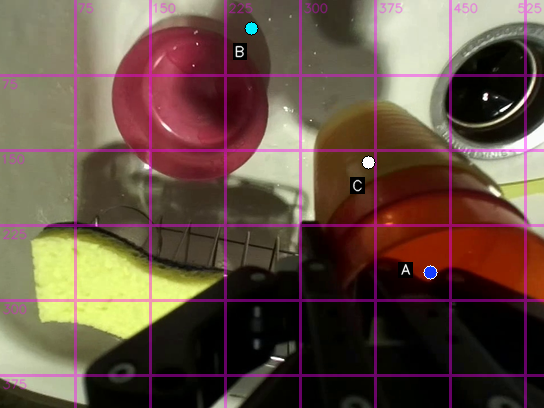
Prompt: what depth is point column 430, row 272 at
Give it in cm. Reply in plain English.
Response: 13.9cm.

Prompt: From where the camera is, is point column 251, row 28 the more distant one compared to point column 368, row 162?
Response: yes

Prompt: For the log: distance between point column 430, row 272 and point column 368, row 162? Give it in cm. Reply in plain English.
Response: Close to 4.6cm.

